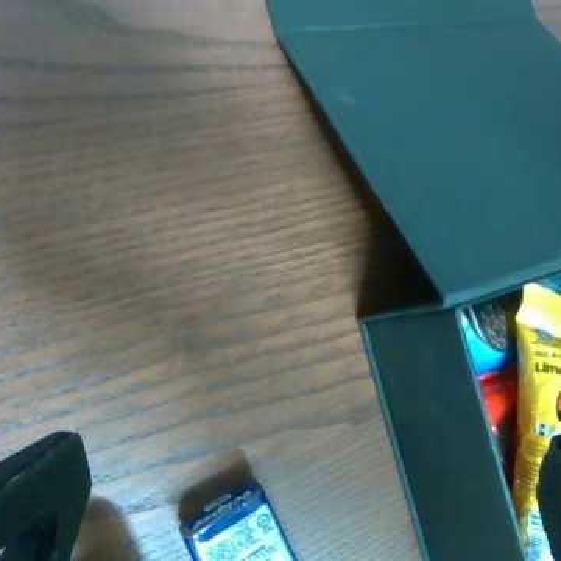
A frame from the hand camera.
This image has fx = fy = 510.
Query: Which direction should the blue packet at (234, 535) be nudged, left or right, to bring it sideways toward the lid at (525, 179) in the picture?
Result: right
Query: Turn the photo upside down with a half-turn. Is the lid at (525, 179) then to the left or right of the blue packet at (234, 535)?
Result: left
